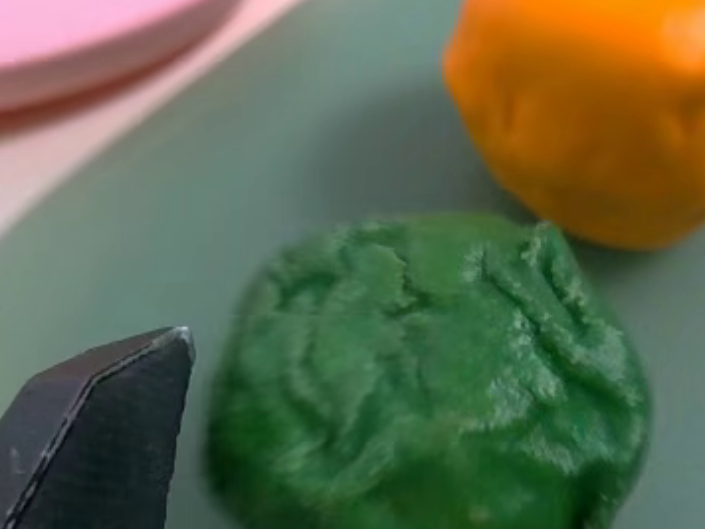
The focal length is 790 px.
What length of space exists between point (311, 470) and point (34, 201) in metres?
0.121

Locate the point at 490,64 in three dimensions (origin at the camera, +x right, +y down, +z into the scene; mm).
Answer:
(25, -36, 140)

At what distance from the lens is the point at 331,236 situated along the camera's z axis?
0.115 metres

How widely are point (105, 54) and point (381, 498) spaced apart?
152 millimetres

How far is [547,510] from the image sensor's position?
0.093m

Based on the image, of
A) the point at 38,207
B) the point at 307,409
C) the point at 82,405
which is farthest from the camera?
the point at 38,207

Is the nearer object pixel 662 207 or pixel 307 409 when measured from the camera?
pixel 307 409

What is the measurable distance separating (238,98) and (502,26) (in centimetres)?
9.0

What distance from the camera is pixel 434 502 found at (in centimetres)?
9.0

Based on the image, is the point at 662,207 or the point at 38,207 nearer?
the point at 662,207

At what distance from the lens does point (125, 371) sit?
0.084m

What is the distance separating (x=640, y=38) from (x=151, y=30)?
130 millimetres

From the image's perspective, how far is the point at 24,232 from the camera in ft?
0.579

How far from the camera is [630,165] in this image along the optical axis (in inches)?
5.31

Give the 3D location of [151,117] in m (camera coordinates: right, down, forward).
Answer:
(-0.051, -0.037, 0.203)

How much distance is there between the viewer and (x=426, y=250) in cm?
11.2

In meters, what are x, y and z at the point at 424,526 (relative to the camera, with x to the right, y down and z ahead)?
(0.009, 0.031, 0.091)

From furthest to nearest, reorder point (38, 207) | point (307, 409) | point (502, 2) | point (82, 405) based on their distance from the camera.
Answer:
point (38, 207), point (502, 2), point (307, 409), point (82, 405)

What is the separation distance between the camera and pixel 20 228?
0.178 metres

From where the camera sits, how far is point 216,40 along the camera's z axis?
225 millimetres

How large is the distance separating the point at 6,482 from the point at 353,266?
0.183ft

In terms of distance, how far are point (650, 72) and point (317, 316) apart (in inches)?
2.70

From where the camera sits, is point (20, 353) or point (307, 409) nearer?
point (307, 409)
